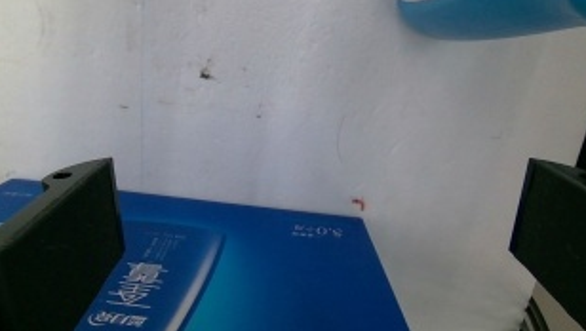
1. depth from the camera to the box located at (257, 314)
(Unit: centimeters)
17.5 centimeters
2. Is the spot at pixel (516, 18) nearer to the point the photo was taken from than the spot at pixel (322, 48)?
Yep
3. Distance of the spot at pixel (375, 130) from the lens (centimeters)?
27.2 centimeters
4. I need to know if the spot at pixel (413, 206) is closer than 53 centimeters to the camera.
Yep
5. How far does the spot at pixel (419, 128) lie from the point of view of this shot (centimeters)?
27.3 centimeters
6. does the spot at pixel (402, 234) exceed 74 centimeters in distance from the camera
Nope
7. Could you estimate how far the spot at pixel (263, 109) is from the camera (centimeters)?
26.4 centimeters
